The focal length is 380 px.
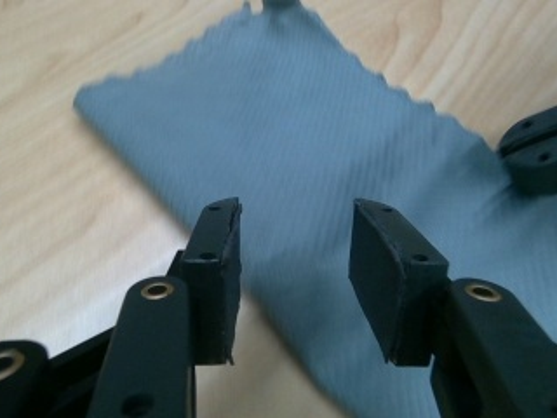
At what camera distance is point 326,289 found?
0.345ft

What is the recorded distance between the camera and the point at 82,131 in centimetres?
16.1

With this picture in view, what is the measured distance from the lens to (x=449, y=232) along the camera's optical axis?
0.390 feet

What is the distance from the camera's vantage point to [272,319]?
4.41 inches

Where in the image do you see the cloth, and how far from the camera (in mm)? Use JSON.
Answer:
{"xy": [444, 185], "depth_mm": 132}

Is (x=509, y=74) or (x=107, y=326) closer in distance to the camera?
(x=107, y=326)

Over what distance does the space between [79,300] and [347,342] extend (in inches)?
3.52

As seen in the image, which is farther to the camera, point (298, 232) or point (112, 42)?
point (112, 42)

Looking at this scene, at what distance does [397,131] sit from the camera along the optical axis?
15.8 cm

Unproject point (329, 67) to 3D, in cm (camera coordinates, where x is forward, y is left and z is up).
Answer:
(17.8, -2.4, 6.6)

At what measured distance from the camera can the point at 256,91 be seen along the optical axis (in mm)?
163

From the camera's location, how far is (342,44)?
197 mm

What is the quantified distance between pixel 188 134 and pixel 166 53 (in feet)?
0.247

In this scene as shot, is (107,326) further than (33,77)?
No

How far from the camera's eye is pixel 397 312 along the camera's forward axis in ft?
0.236

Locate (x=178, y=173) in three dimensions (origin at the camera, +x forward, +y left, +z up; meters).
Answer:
(0.130, 0.035, 0.012)

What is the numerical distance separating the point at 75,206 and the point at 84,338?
2.03 inches

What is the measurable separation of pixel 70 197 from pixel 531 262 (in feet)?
0.519
